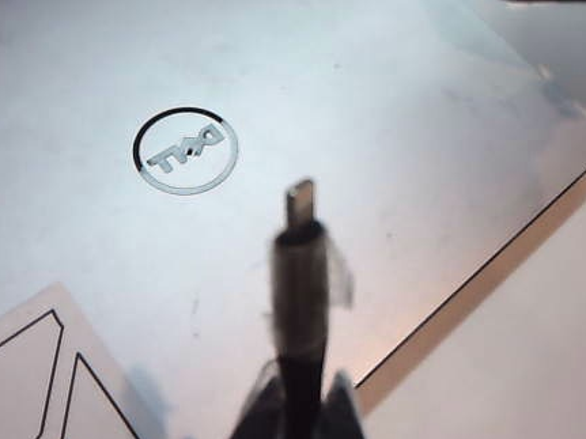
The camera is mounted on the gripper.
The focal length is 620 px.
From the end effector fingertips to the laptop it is one hundred ninety-one millimetres.
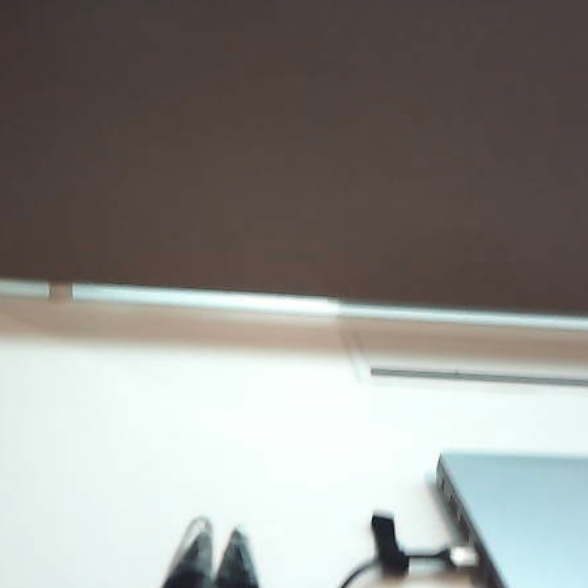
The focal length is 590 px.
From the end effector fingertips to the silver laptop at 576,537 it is three hundred seventeen millimetres.
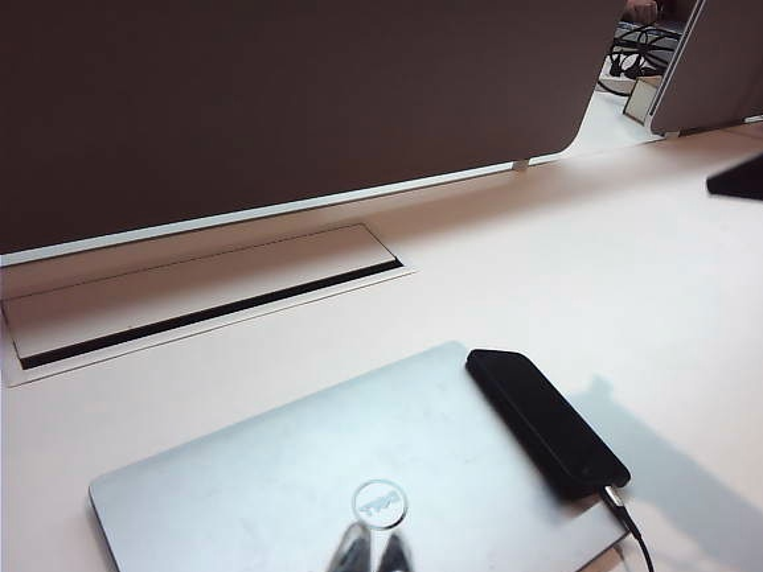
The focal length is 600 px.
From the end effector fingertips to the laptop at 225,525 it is three hundred forty-three millimetres.
